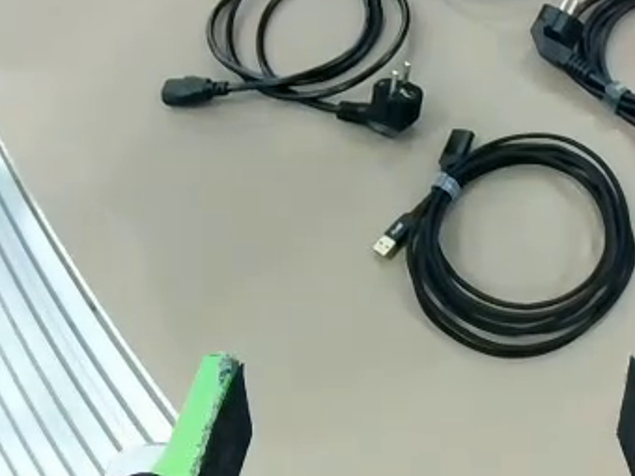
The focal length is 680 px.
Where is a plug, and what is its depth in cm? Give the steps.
Pixel: (393, 111)
Endpoints: (373, 90), (399, 133)
Size in pixels = sqrt((399 - 373)**2 + (133 - 90)**2) = 50 px
True size ~ 3.7 cm
Distance from the camera = focal length * true size / size in pixels = 680 * 3.7 / 50 = 50.3 cm
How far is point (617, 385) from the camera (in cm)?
41.0
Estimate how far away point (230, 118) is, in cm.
52.6
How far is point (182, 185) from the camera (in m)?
0.505
